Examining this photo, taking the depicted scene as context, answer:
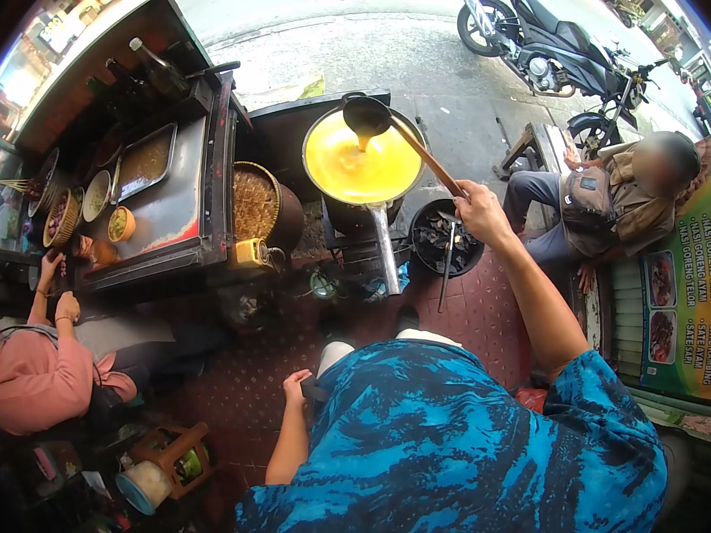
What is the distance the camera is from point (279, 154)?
1.138 meters

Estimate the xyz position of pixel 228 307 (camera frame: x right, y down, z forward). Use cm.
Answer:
(-57.1, 18.1, 112.1)

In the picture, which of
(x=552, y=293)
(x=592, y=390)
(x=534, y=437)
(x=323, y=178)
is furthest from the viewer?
(x=323, y=178)

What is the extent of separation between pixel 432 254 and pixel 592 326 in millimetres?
866

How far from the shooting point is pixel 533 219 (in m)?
1.360

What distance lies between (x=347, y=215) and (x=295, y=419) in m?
0.734

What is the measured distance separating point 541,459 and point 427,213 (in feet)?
3.299

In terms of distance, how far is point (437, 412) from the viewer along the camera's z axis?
252 millimetres

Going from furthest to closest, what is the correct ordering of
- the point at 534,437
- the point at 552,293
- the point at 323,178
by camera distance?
the point at 323,178, the point at 552,293, the point at 534,437

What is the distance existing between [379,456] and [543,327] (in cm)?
28.8

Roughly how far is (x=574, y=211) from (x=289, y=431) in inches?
46.68

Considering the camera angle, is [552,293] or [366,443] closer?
[366,443]

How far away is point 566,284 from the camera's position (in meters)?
0.935

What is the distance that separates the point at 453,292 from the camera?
1.307m

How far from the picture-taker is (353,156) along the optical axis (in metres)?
0.682

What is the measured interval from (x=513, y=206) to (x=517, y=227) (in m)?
0.183

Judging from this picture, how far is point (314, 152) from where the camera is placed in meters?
0.700

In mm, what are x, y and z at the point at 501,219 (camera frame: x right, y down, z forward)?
(215, -72, 359)

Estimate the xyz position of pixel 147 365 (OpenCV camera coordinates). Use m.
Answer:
(-0.647, 0.299, 0.618)

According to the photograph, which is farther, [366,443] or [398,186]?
[398,186]

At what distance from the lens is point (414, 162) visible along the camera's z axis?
68.9cm

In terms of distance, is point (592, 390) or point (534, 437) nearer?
point (534, 437)

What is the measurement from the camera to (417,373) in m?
0.313
